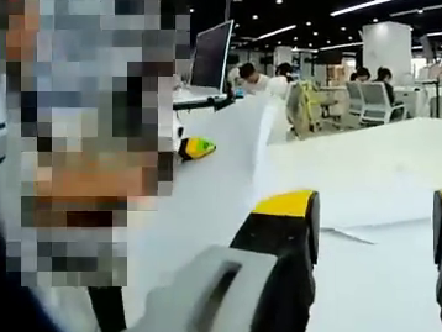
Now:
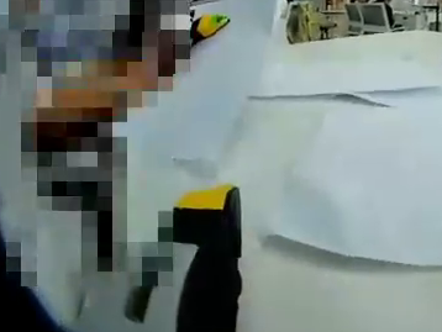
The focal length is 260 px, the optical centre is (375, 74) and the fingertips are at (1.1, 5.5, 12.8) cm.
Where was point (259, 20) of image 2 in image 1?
[242, 156]
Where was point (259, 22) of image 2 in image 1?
[242, 159]
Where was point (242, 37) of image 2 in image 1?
[226, 170]
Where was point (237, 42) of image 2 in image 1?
[222, 173]
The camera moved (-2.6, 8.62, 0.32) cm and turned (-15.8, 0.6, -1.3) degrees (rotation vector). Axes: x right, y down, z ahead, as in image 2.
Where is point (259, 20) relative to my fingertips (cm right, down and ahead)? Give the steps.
Same point in image 1: (242, 156)
Lens distortion: too large to triangulate
Estimated depth ≈ 29.9 cm
Right of the camera ≈ -14.5 cm
Down from the camera ≈ -6.8 cm
Offset = (right, down, depth) − fingertips = (-14.5, -6.8, 29.9) − (1.1, 5.5, 12.8) = (-15.6, -12.3, 17.1) cm
Between the fingers? no
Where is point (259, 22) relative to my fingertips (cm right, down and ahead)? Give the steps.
Same point in image 1: (242, 159)
Lens distortion: too large to triangulate
Estimated depth ≈ 29.7 cm
Right of the camera ≈ -14.4 cm
Down from the camera ≈ -6.5 cm
Offset = (right, down, depth) − fingertips = (-14.4, -6.5, 29.7) − (1.1, 5.5, 12.8) = (-15.5, -12.0, 16.9) cm
Between the fingers? no
